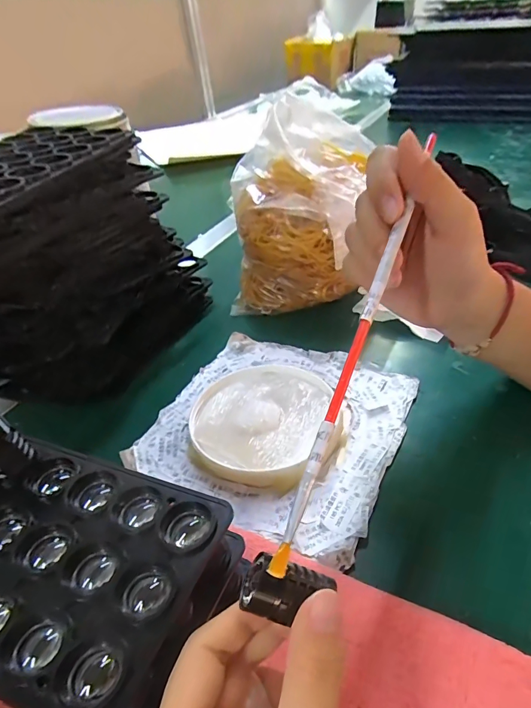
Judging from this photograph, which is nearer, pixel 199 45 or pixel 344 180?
pixel 344 180

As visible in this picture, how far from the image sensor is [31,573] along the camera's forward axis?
0.525 feet

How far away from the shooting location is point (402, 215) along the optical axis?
8.35 inches

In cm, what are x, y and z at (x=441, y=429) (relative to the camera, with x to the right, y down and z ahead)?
(14.7, 6.7, 29.8)

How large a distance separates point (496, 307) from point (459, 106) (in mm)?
1095

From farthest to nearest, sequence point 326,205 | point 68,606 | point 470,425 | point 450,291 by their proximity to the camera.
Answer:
point 326,205
point 470,425
point 450,291
point 68,606

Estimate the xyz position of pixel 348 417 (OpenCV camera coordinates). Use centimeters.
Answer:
(7.3, 6.0, 31.8)

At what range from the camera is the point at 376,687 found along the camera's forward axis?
0.498ft

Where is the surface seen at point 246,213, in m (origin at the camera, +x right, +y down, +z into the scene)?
(-0.013, -0.124, 0.434)

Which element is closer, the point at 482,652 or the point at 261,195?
the point at 482,652

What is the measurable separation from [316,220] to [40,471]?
1.040 feet

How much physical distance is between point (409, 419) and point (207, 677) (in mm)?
251

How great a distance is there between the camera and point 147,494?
0.187 meters

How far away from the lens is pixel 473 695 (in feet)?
0.466

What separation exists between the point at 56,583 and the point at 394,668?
0.166 metres

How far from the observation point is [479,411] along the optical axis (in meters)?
0.308

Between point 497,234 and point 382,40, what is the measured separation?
1368 millimetres

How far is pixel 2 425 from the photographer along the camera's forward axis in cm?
20.5

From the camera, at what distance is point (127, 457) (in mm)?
297

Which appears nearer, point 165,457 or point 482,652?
point 482,652

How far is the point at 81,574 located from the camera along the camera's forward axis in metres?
0.157

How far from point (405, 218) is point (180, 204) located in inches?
32.00

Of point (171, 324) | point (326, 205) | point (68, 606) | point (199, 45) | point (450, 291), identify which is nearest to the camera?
point (68, 606)
